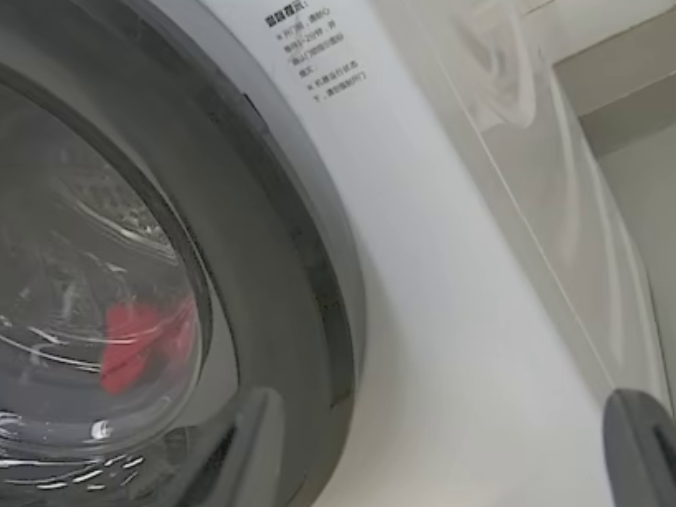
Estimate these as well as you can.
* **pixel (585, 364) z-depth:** 49.1 centimeters
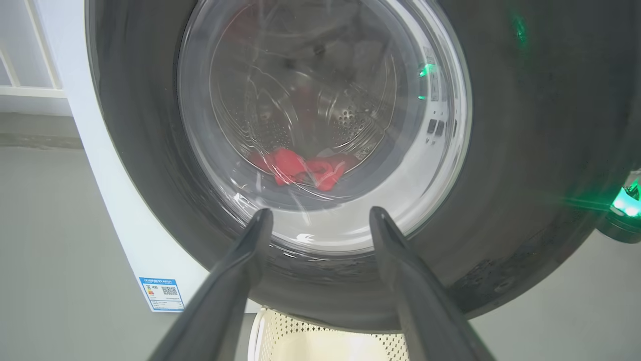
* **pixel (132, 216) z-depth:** 38.4 centimeters
